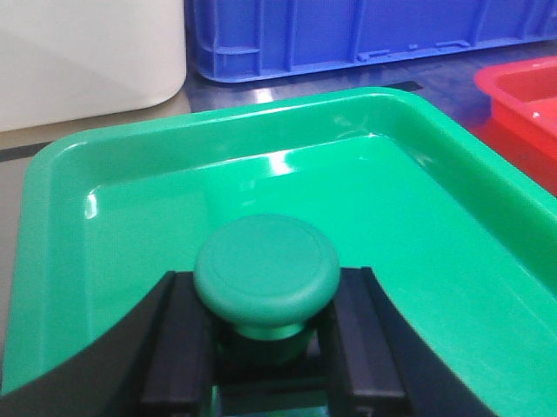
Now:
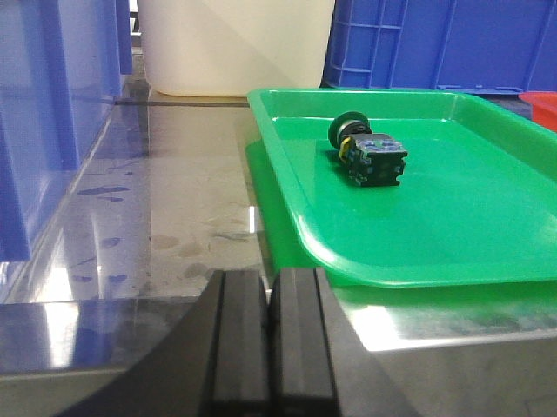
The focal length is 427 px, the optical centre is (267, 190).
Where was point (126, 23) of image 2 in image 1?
out of view
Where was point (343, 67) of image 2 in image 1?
[216, 48]
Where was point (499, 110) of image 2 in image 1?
[458, 135]
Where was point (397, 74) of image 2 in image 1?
[299, 47]
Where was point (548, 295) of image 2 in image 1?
out of view
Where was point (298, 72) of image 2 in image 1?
[141, 74]
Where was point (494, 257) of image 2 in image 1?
out of view
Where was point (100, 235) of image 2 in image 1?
out of view
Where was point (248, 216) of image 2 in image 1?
out of view
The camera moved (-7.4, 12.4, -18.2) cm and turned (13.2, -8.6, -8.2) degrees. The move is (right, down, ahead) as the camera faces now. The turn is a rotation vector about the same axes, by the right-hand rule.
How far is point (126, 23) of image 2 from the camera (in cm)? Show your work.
In image 1: out of view, so can't triangulate
Depth ≈ 49.4 cm
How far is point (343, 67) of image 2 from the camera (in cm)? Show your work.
In image 1: (216, 48)
Lens distortion: small
With the camera's turn undone = (216, 48) rotated by (-13.2, 8.6, 8.2) degrees = (294, 150)
Parallax in y = 150 - 67 = 83 px
Pixels from centre = 150 - 190 = -40 px
Depth = (focal length * move down - pixels from centre * move ahead) / parallax = (427 * 12.4 - (-40) * (-18.2)) / 83 = (5294.8 - 728) / 83 = 4566.8 / 83 = 55.0 cm
